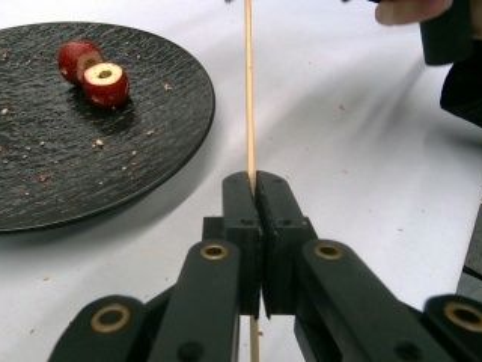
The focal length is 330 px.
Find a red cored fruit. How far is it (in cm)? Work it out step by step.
Position in the image: (79, 52)
Edges: (62, 73), (93, 43)
Apparent span = √((93 - 62)² + (73 - 43)²) = 43 px
True span ≈ 3.1 cm
Distance from the camera = focal length × true span / apparent span = 330 × 3.1 / 43 = 23.8 cm
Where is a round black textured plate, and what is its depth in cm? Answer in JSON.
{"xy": [6, 171], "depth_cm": 17.9}
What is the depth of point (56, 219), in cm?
14.9
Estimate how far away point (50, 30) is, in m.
0.27
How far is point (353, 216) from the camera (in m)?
0.19
